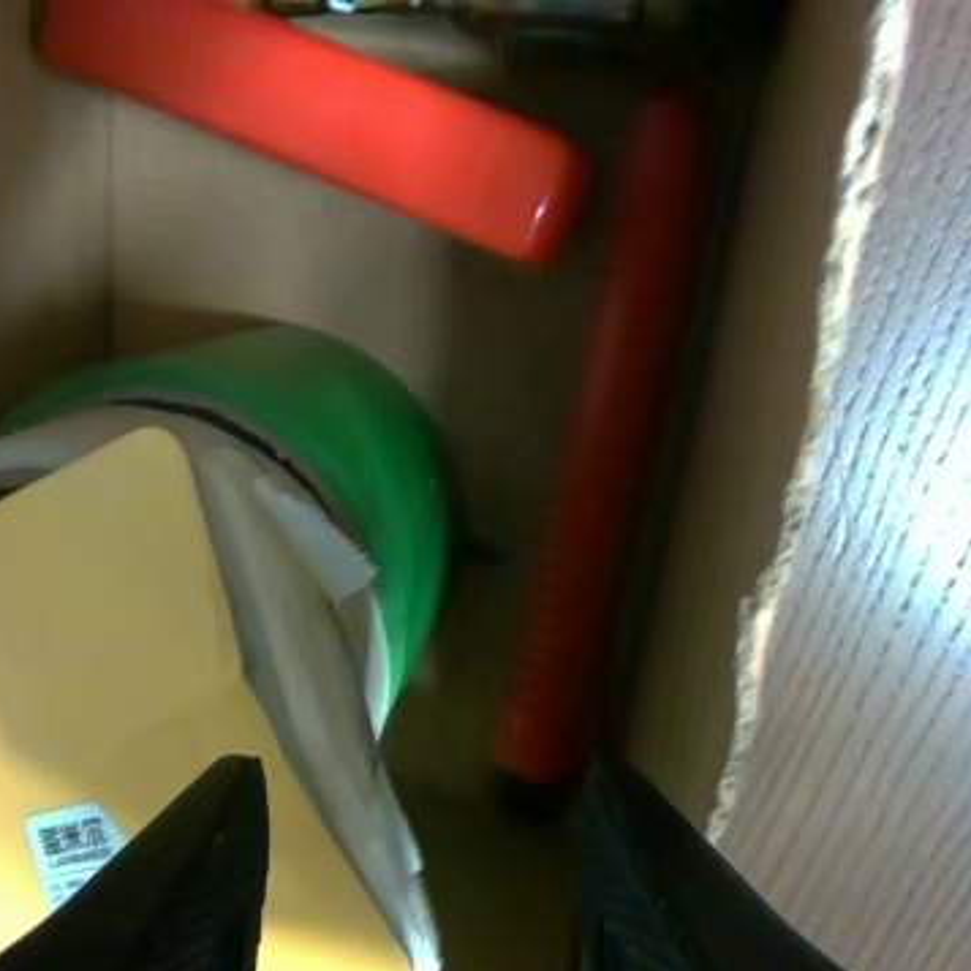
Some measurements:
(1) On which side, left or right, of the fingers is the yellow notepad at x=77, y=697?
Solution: left
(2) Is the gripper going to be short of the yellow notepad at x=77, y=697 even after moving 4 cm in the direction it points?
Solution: no
